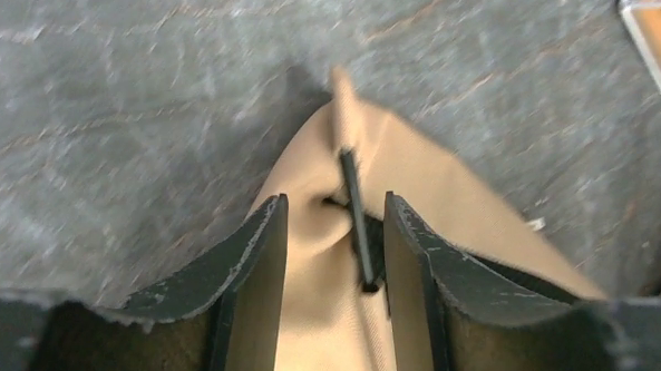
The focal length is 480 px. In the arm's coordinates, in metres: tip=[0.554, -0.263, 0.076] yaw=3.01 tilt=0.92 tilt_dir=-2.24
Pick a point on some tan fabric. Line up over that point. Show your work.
Tan fabric: at (334, 370)
Going straight down, the gripper lands at: (253, 175)
Gap right in the picture ~ 0.033 m
Gap up in the picture ~ -0.094 m
Picture right, in the arm's axes = (cos(yaw), sin(yaw)) = (cos(3.01), sin(3.01)) = (-0.991, 0.131)
Picture up, in the arm's axes = (-sin(yaw), cos(yaw)) = (-0.131, -0.991)
Move = gap right * picture right + gap up * picture up = 0.033 * (-0.991, 0.131) + (-0.094) * (-0.131, -0.991) = (-0.020, 0.097) m
Goal = tip + move = (0.554, -0.263) + (-0.020, 0.097) = (0.534, -0.166) m
Length of the move = sqrt((-0.020)**2 + 0.097**2) = 0.099 m
Lined up before the move (within 0.02 m)? 0.099 >= 0.02, so no
